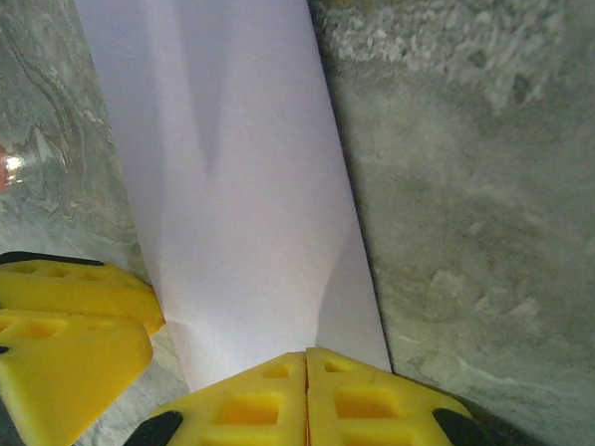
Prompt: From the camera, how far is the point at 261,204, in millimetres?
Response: 89

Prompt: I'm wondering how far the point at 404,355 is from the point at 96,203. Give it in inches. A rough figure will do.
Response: 6

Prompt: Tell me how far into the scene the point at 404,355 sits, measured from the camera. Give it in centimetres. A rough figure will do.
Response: 7

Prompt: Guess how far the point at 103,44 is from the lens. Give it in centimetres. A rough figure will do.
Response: 12

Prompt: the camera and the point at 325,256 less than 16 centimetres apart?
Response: yes

